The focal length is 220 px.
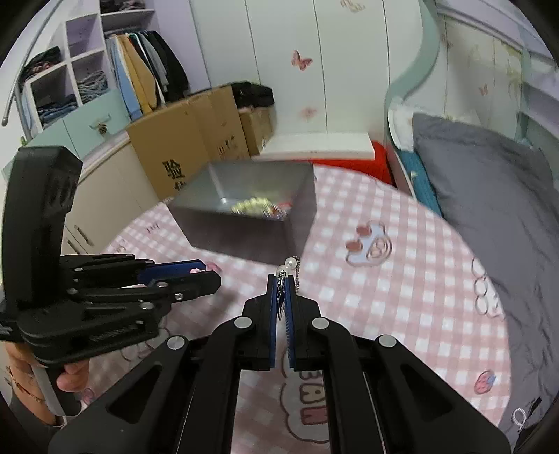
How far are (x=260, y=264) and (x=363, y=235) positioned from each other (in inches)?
4.52

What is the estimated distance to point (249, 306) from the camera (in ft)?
0.305

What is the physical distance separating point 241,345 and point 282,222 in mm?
110

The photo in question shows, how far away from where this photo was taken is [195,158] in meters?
0.790

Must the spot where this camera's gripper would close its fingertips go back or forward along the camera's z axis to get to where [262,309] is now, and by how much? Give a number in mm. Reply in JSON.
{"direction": "back", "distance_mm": 39}

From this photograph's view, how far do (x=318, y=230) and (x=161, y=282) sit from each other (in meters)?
0.173

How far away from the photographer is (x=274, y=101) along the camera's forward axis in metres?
1.199

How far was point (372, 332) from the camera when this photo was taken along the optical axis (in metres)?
0.149

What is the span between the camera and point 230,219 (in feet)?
0.605

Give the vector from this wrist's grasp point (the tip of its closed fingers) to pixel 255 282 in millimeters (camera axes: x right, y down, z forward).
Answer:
(-24, 16, 76)

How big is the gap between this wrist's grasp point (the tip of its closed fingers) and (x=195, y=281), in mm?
59

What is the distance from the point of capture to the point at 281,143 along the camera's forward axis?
123.0cm

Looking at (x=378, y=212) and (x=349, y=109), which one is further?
(x=349, y=109)

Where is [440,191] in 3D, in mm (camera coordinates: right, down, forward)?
(558, -124, 590)

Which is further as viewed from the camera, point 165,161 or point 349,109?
point 349,109

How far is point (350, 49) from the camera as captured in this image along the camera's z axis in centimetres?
84.6

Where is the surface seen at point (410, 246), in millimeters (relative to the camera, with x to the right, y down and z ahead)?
(141, 20, 200)

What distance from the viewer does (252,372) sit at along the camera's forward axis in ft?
0.462

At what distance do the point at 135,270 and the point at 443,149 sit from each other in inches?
41.85

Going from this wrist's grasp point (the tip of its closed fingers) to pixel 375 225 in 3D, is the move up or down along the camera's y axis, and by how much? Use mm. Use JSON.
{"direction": "up", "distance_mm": 39}

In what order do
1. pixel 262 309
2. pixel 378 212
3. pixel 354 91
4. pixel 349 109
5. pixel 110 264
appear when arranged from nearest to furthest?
pixel 262 309
pixel 110 264
pixel 378 212
pixel 354 91
pixel 349 109

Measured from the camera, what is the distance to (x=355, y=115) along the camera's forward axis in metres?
1.140

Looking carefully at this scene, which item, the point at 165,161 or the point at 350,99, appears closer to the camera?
the point at 165,161

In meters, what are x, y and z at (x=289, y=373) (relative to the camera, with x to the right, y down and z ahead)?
(0.008, 0.111, 0.137)

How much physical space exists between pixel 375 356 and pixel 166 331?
192 millimetres

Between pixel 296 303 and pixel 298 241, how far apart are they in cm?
10.9

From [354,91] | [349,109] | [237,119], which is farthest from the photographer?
[349,109]
